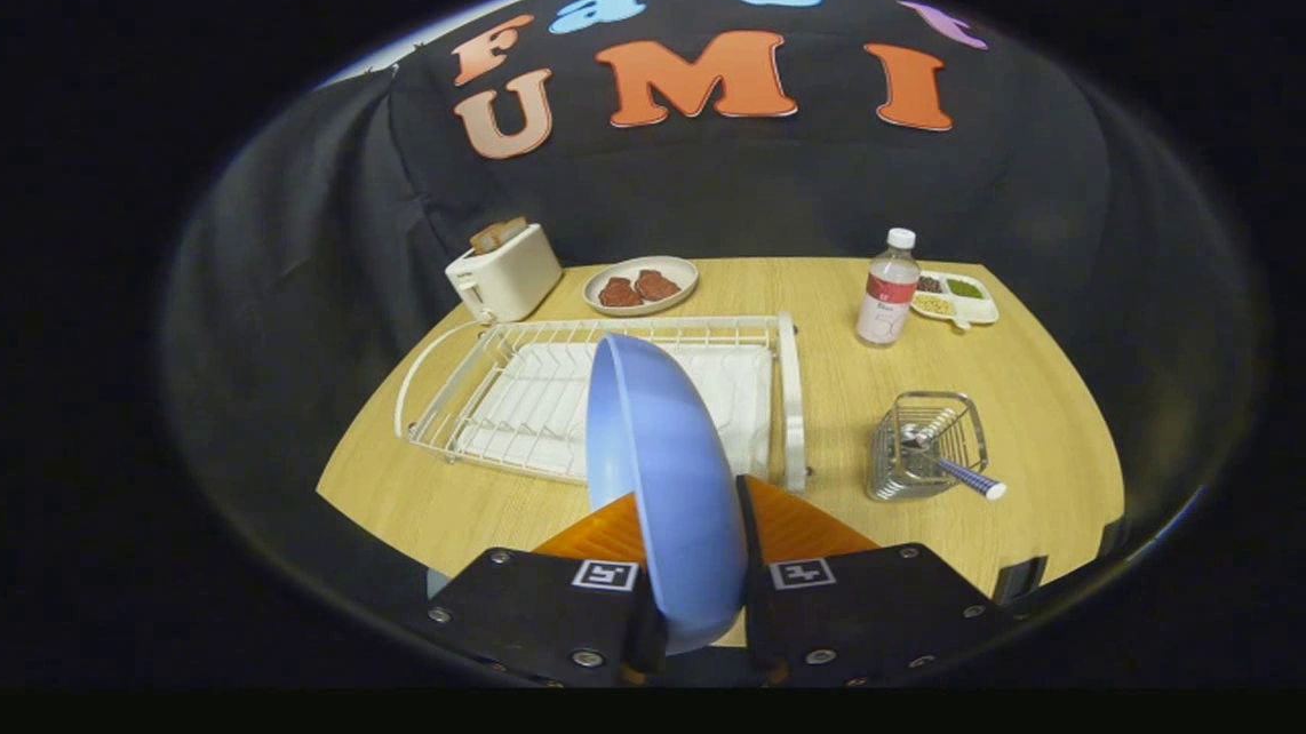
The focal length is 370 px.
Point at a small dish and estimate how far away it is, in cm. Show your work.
Location: (676, 268)
Endpoints: (582, 293), (698, 279)
Apparent span = √((698 - 582)² + (293 - 279)²) = 117 px
Physical span ≈ 19.5 cm
Distance = focal length · physical span / apparent span = 370 · 19.5 / 117 = 61.7 cm
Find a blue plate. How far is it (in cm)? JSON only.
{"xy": [686, 548], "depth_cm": 7.7}
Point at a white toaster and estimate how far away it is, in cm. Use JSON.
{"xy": [503, 279], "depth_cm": 52.2}
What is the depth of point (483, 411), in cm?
42.7
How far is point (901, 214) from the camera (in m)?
0.57
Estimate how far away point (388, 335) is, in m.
0.77
